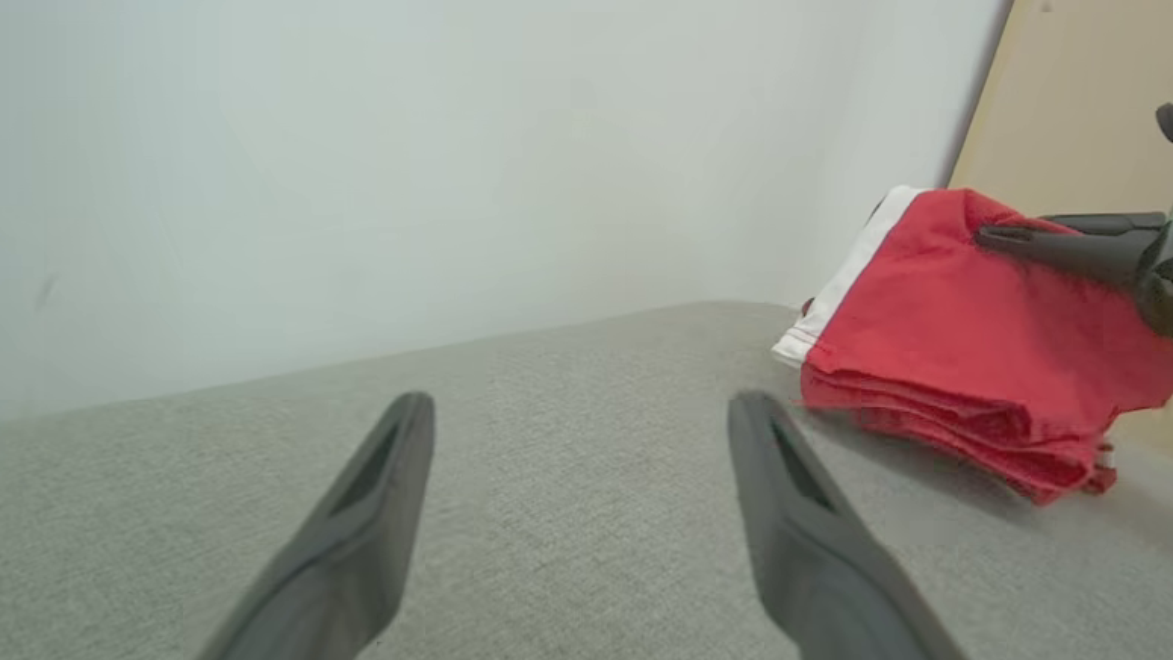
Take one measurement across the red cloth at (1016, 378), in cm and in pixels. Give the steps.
True size ≈ 13.2 cm
Edge pixels: (861, 272), (1104, 438)
Apparent size = √((1104 - 861)² + (438 - 272)²) = 294 px
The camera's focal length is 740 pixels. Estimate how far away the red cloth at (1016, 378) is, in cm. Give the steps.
Depth = focal length · true size / apparent size = 740 · 13.2 / 294 = 33.2 cm
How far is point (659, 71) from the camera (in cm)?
61.9
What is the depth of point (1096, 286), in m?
0.335
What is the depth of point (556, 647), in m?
0.192
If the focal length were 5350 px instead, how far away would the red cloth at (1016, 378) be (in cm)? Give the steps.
Depth = focal length · true size / apparent size = 5350 · 13.2 / 294 = 240.2 cm
